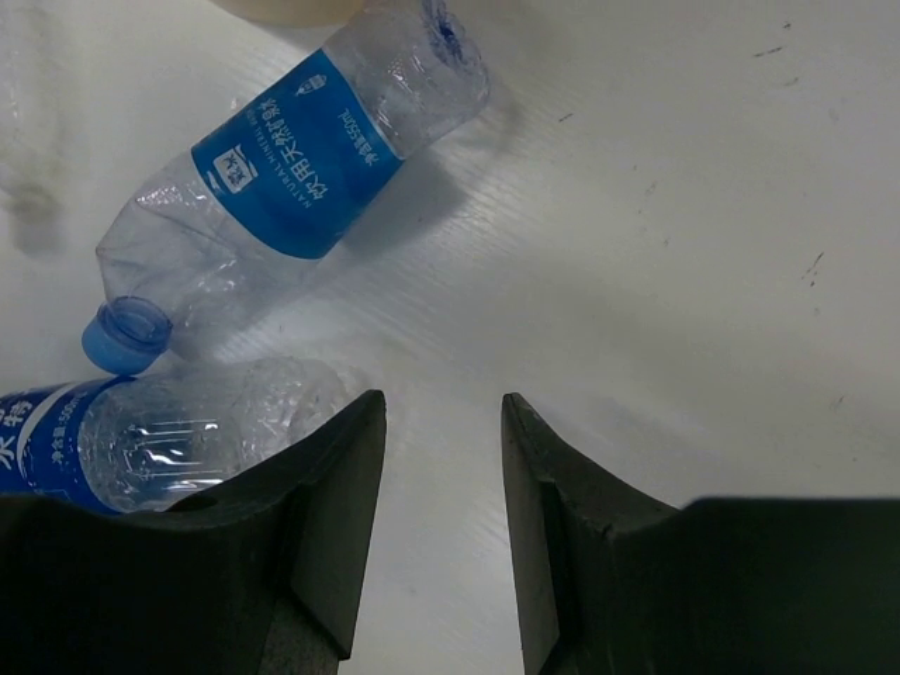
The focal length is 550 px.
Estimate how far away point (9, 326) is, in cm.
29.9
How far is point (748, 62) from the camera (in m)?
0.21
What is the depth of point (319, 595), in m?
0.08
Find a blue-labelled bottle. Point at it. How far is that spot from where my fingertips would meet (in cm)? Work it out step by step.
Where the fingertips would meet: at (440, 404), depth ≈ 14.9 cm
Blue-labelled bottle: at (220, 235), depth ≈ 21.2 cm
Forward = object depth - fingertip depth = 21.2 - 14.9 = 6.3 cm
Right of the fingertips ≈ -8.8 cm
Down from the fingertips ≈ -5.7 cm
Total distance = sqrt(forward^2 + right^2 + down^2) = sqrt(6.3^2 + (-8.8)^2 + (-5.7)^2) = 12.2 cm
